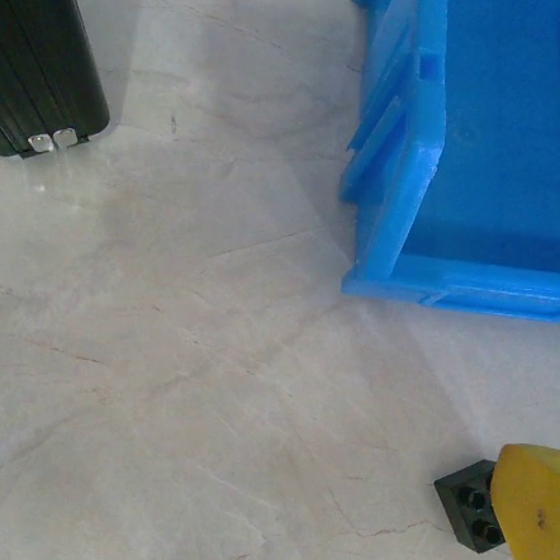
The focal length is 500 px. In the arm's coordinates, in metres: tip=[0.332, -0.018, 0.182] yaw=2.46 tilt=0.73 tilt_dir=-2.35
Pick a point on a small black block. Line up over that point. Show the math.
Small black block: pixel (464, 492)
Spot straight below the gripper: (211, 443)
Gap right in the image ~ 0.121 m
Gap up in the image ~ -0.023 m
Image right, in the arm's axes = (cos(yaw), sin(yaw)) = (cos(2.46), sin(2.46)) = (-0.777, 0.630)
Image up, in the arm's axes = (-sin(yaw), cos(yaw)) = (-0.630, -0.777)
Move = gap right * image right + gap up * image up = 0.121 * (-0.777, 0.630) + (-0.023) * (-0.630, -0.777) = (-0.080, 0.094) m
New position = tip + move = (0.332, -0.018) + (-0.080, 0.094) = (0.252, 0.076) m
Length of the move = sqrt((-0.080)**2 + 0.094**2) = 0.123 m
Lined up before moving (within 0.02 m)? 0.123 >= 0.02, so no
